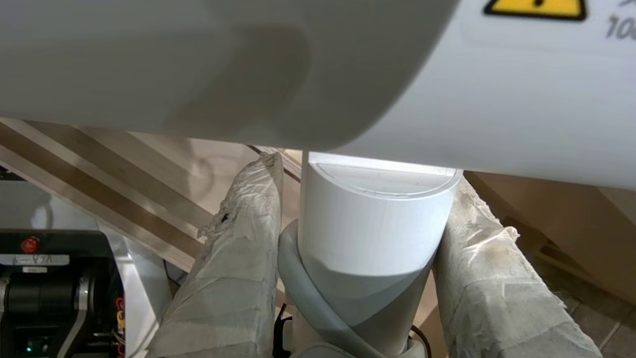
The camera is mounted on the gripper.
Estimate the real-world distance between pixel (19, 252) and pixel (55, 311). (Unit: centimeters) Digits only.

14.4

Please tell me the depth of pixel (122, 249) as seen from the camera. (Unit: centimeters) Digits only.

78.0

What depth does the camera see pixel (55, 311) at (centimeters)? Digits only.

78.9

